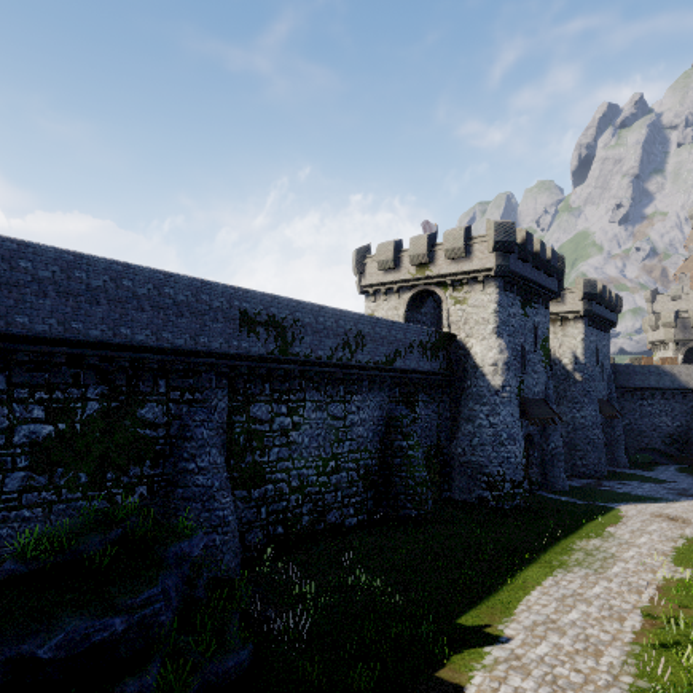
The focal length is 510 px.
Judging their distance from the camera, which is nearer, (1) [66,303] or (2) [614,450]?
(1) [66,303]

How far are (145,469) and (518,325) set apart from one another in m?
26.4

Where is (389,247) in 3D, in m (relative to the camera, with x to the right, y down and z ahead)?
(2.80, -6.80, 36.18)

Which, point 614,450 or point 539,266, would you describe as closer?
point 539,266

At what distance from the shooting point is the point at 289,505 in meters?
21.4

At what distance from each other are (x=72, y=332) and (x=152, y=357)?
8.93 ft

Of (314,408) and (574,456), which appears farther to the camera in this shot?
(574,456)

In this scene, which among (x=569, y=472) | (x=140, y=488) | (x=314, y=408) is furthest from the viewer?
(x=569, y=472)

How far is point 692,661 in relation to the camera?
41.4ft

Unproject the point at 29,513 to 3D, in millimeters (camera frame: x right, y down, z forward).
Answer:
(-8794, 4655, 13106)

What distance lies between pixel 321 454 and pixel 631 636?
1275 cm

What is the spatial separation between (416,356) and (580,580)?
13.9 meters

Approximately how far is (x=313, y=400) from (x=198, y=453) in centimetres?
707

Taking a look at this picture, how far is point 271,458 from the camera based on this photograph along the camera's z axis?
20692 millimetres

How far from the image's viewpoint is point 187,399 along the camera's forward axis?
17.4 metres

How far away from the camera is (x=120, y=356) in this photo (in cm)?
1503

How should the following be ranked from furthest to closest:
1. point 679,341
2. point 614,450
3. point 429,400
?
point 679,341 > point 614,450 > point 429,400

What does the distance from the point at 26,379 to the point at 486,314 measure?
86.2 ft

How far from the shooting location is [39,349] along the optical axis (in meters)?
13.1

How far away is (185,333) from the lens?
16.9m

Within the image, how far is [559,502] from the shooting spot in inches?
1304

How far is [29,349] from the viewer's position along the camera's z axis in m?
12.9

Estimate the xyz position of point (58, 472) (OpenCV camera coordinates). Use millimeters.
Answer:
(-8336, 3652, 13773)
